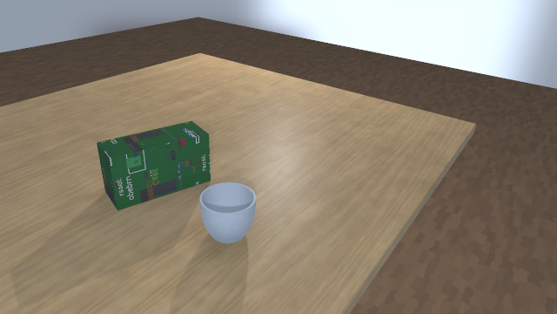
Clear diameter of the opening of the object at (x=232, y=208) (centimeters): 8.4
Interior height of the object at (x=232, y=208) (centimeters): 6.7
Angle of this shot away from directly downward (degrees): 61
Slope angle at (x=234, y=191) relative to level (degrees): 88
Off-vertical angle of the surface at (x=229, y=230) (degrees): 10
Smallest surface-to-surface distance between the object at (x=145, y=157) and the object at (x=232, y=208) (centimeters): 11.6
